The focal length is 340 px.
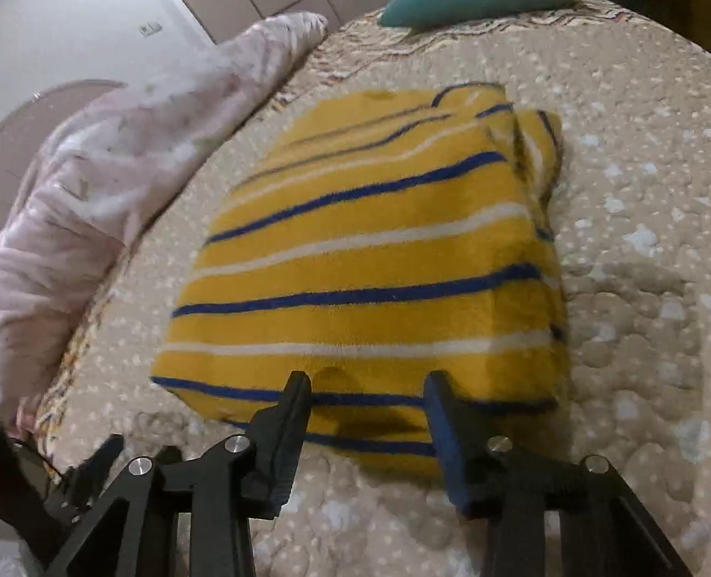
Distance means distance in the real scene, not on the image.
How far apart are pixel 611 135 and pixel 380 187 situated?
0.624 feet

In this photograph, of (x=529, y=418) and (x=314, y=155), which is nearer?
(x=529, y=418)

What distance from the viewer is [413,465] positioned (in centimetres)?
11.1

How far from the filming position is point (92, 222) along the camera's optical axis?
0.470m

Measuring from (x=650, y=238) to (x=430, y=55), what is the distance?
1.426ft

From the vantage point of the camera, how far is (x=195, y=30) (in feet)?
5.336

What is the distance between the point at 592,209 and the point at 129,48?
2218 millimetres

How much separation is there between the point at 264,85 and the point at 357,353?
80.6cm

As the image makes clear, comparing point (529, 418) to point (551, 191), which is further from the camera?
point (551, 191)

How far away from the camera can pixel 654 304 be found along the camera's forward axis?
10.8cm

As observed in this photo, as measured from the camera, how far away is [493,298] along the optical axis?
4.09 inches

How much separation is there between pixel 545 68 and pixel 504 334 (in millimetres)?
337

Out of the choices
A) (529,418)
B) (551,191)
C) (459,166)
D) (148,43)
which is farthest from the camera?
(148,43)

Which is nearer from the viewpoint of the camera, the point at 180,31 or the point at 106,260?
the point at 106,260

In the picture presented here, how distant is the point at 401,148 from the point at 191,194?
0.464 metres

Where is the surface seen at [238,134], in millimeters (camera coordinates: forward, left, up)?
(592, 234, 306)

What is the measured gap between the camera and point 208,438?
185 millimetres

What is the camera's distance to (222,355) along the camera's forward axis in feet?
0.494

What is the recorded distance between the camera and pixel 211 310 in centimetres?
16.2

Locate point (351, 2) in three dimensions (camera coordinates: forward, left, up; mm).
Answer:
(1503, 47, 1743)

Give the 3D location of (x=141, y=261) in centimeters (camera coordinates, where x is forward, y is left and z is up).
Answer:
(43.5, 32.4, 4.2)

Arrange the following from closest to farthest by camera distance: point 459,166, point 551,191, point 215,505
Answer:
point 215,505, point 459,166, point 551,191

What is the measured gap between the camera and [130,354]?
296 millimetres
